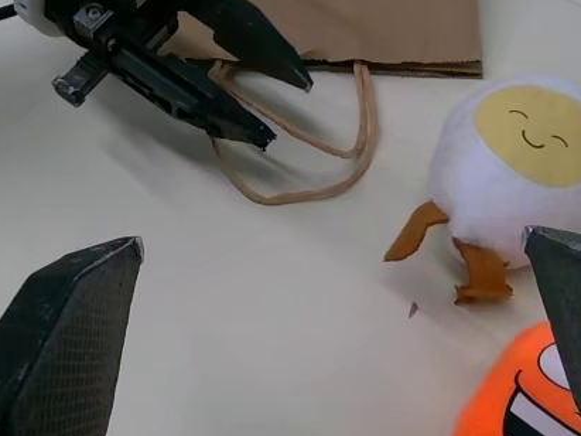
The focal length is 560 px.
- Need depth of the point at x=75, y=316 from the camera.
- 7.2 cm
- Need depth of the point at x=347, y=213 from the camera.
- 24.7 cm
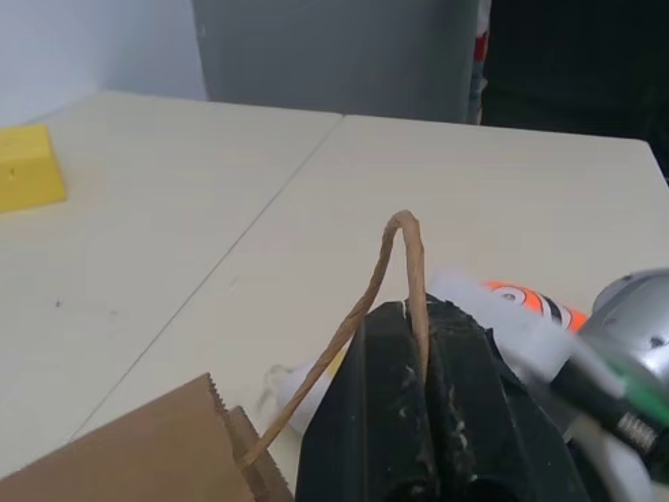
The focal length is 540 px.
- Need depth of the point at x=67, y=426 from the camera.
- 33.2 cm
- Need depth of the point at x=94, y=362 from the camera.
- 37.9 cm
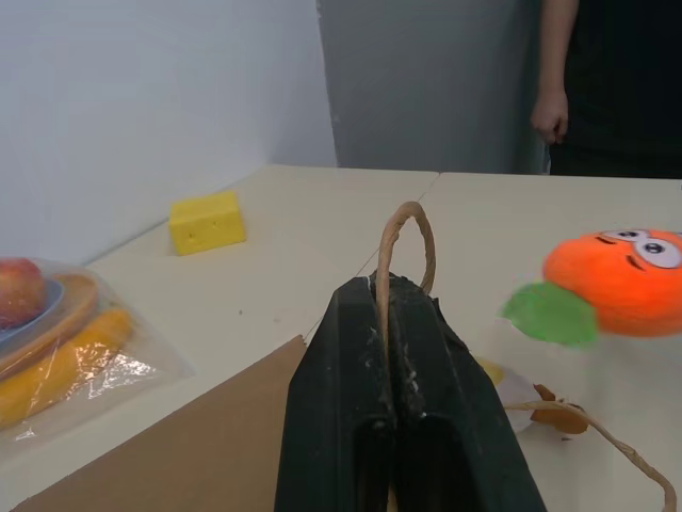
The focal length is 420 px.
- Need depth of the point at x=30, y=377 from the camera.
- 36.6 cm
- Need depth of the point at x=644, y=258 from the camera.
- 21.4 cm
